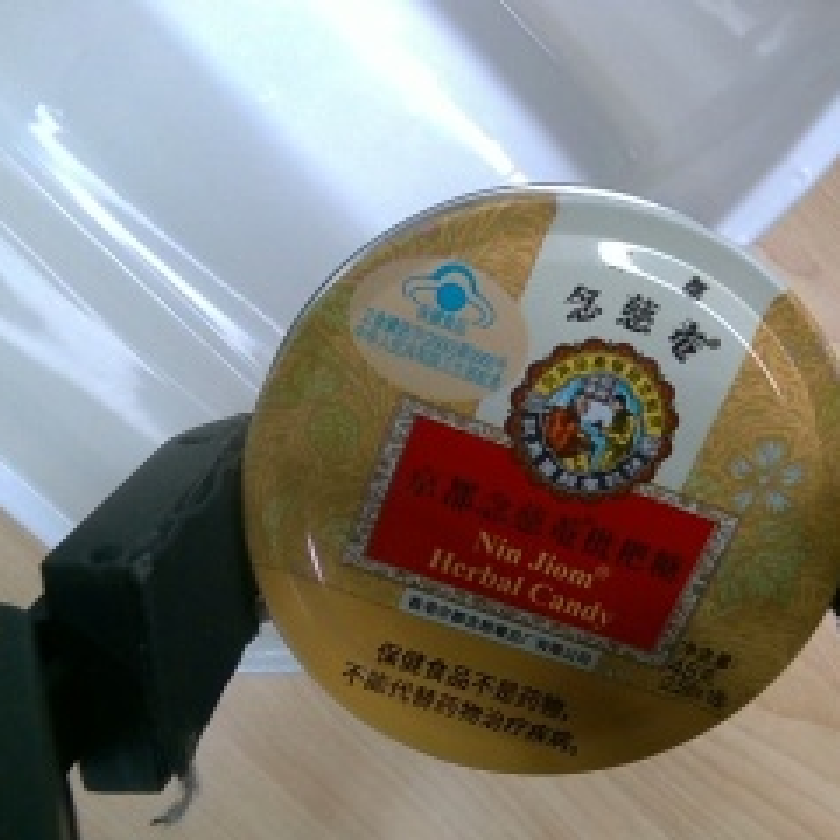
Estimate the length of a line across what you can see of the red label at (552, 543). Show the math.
Physical size ~ 3.1 cm
Edges: (388, 485), (685, 591)
Apparent size = sqrt((685 - 388)**2 + (591 - 485)**2) = 315 px
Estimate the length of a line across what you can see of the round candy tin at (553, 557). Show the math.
Physical size ~ 6.0 cm
Edges: (553, 190), (553, 771)
Apparent size = 771 - 190 = 581 px
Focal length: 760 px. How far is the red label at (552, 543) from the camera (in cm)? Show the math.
Depth = focal length * physical size / apparent size = 760 * 3.1 / 315 = 7.5 cm
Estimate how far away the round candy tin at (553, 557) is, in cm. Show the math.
Depth = focal length * physical size / apparent size = 760 * 6.0 / 581 = 7.8 cm
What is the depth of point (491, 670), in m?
0.08
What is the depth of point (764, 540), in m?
0.08
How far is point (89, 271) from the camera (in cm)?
25.0
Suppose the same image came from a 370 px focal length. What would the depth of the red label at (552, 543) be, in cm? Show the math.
Depth = focal length * physical size / apparent size = 370 * 3.1 / 315 = 3.6 cm
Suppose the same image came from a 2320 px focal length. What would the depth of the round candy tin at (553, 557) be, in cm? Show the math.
Depth = focal length * physical size / apparent size = 2320 * 6.0 / 581 = 24.0 cm
